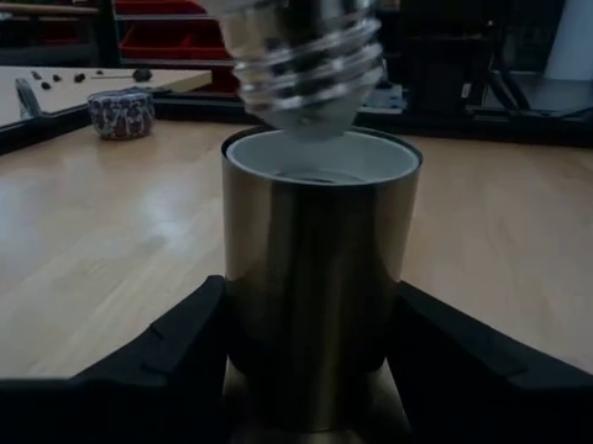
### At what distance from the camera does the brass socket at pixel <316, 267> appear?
The range from the camera to the brass socket at pixel <316, 267> is 7.8 centimetres.

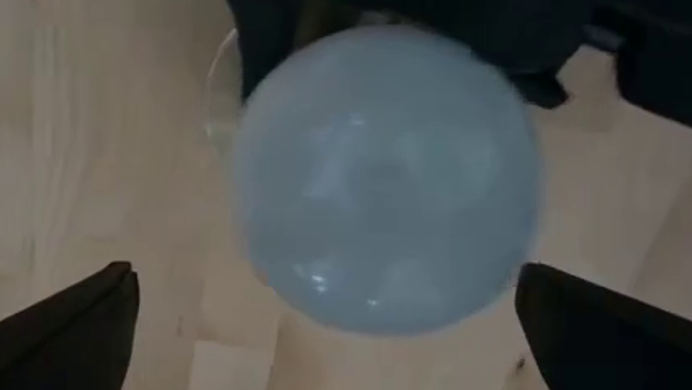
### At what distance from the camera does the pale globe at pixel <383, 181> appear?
The range from the camera to the pale globe at pixel <383, 181> is 9.6 centimetres.

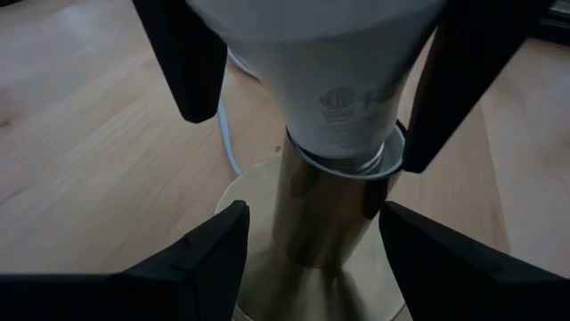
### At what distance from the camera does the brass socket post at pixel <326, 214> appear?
The range from the camera to the brass socket post at pixel <326, 214> is 9.7 centimetres.

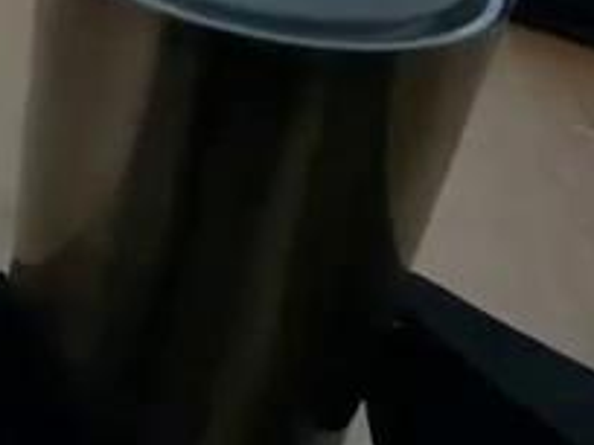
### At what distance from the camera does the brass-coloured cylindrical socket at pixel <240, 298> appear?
The range from the camera to the brass-coloured cylindrical socket at pixel <240, 298> is 8.1 centimetres.

